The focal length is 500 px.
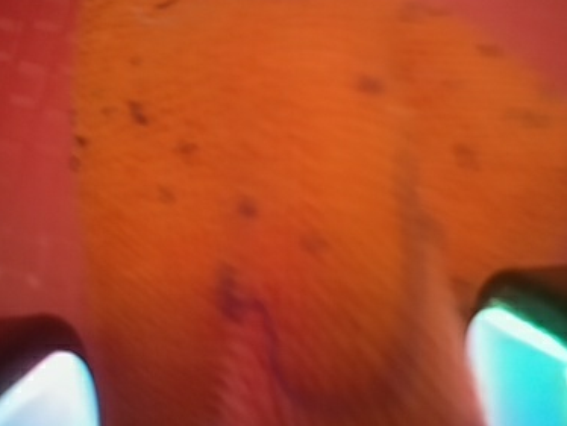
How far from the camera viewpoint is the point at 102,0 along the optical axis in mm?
109

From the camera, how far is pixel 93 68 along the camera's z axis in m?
0.107

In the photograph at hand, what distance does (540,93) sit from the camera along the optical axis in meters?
0.107

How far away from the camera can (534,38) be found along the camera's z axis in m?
0.108

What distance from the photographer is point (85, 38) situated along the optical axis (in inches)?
4.27

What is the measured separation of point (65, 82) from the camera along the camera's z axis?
108 millimetres
